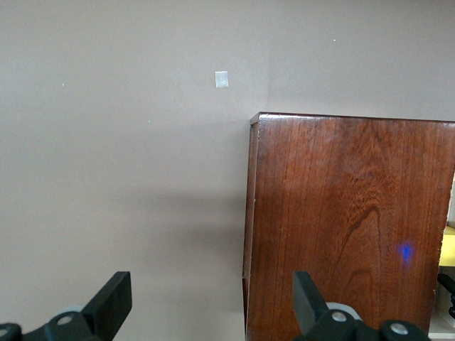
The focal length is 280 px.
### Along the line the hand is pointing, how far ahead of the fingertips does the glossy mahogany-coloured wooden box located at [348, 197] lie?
19.4 cm

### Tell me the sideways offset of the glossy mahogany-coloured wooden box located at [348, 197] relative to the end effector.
16.4 cm to the right

